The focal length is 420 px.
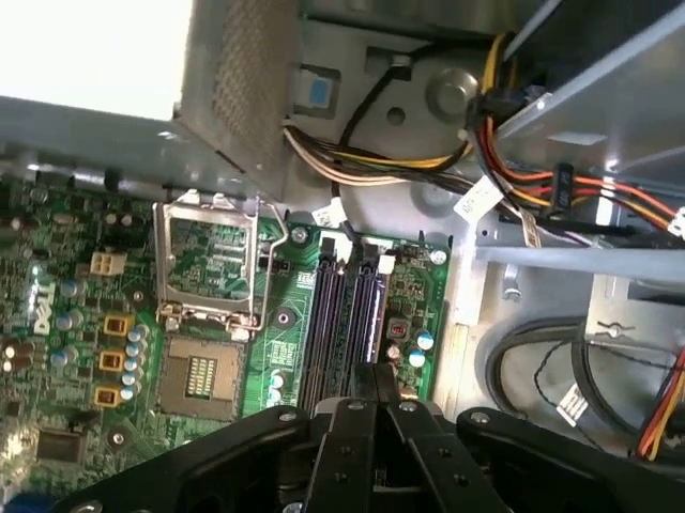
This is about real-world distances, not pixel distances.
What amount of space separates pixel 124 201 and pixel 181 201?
46 millimetres

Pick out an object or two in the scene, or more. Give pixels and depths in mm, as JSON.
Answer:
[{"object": "ram", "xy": [375, 311], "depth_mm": 203}, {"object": "metal CPU socket", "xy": [206, 267], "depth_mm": 215}]

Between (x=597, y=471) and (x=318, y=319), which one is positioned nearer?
(x=597, y=471)

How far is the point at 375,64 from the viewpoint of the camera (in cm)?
22.3

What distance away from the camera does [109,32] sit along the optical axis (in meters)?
0.071

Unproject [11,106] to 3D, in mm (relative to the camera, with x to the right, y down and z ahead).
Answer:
(-63, -29, 79)

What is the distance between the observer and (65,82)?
0.235 feet

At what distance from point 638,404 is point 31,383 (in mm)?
329

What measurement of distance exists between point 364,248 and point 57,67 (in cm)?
15.3

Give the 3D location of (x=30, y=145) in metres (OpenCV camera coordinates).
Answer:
(-0.104, -0.038, 0.139)

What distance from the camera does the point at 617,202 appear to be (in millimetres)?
202

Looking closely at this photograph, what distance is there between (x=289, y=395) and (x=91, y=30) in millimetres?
186

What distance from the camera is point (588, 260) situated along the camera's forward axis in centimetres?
12.2

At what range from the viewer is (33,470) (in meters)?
0.217

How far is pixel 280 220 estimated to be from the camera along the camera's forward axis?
0.192 m

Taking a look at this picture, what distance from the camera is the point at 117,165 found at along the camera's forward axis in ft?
0.533

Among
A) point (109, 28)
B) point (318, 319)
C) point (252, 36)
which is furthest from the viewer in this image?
point (318, 319)

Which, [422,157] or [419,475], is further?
[422,157]
